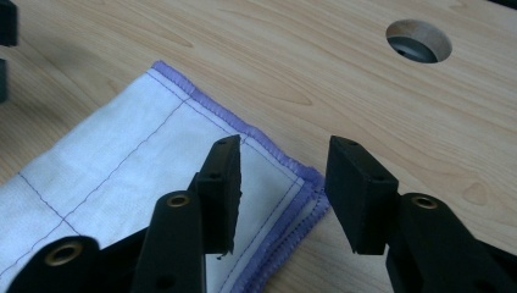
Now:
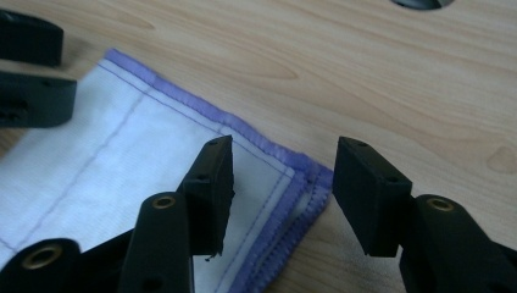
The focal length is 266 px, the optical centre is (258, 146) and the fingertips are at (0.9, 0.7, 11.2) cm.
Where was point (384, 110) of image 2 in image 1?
[382, 140]
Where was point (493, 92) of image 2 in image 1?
[472, 136]
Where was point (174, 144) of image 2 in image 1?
[205, 147]
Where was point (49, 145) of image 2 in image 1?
[98, 135]
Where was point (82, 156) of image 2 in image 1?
[126, 147]
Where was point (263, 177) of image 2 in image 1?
[278, 183]
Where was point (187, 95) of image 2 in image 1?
[219, 107]
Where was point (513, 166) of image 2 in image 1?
[483, 199]
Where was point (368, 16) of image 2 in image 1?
[375, 61]
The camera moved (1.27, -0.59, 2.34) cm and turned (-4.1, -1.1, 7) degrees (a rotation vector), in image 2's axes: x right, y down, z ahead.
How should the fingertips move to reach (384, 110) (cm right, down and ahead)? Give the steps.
Same point in image 1: (382, 140)
Lens distortion: small
Without the rotation = (382, 140) rotated by (4.1, 1.1, -7) degrees = (386, 105)
Shift in y = 105 - 110 = -5 px, too small to triangulate
Depth by eye ≈ 13.6 cm
Right of the camera = (x - centre x) × depth / focal length = (384 - 258) × 13.6 / 266 = 6.4 cm
Down from the camera = (y - centre y) × depth / focal length = (110 - 146) × 13.6 / 266 = -1.8 cm
Offset = (right, down, depth) - fingertips = (6.4, -1.8, 13.6) - (0.9, 0.7, 11.2) = (5.5, -2.5, 2.4) cm
Would the fingertips close on that exact spot? no
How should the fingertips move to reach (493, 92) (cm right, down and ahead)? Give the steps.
Same point in image 1: (472, 136)
Lens distortion: small, but the shift is too small to rely on once the turn is undone
Depth by eye ≈ 13.7 cm
Right of the camera = (x - centre x) × depth / focal length = (493 - 258) × 13.7 / 266 = 12.1 cm
Down from the camera = (y - centre y) × depth / focal length = (92 - 146) × 13.7 / 266 = -2.8 cm
Offset = (right, down, depth) - fingertips = (12.1, -2.8, 13.7) - (0.9, 0.7, 11.2) = (11.2, -3.5, 2.5) cm
Would the fingertips close on that exact spot? no
